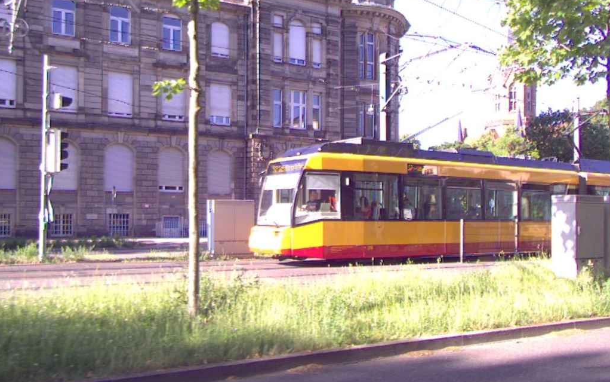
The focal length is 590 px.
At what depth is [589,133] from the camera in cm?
6765

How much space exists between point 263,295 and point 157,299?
55.9 inches

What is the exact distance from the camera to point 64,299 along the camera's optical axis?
689 centimetres

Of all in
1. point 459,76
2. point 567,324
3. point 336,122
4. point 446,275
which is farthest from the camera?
point 336,122

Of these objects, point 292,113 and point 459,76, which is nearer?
point 459,76

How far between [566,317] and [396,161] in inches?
380

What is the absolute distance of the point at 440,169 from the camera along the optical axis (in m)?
18.2

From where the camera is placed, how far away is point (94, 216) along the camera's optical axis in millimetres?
35196

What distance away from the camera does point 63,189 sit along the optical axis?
34.5 m

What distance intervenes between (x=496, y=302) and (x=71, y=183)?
31726mm

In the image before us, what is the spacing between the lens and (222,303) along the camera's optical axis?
6.84 m

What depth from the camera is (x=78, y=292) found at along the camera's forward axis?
286 inches

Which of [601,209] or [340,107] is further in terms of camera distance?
[340,107]

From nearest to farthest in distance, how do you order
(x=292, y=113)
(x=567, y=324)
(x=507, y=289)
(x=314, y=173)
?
(x=567, y=324) → (x=507, y=289) → (x=314, y=173) → (x=292, y=113)

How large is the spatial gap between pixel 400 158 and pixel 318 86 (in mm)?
27329

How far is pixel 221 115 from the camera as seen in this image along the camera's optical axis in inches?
1602

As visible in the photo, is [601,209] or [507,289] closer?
[507,289]

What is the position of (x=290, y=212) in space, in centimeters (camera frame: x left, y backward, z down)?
(41, -1611, 57)

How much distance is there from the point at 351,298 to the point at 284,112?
112 feet

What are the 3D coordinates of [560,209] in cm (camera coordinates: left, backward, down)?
(-507, -1227, 37)

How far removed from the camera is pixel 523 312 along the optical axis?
25.2ft

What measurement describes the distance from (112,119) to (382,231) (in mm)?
24742

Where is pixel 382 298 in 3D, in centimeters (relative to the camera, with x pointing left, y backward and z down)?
(-110, -850, 146)
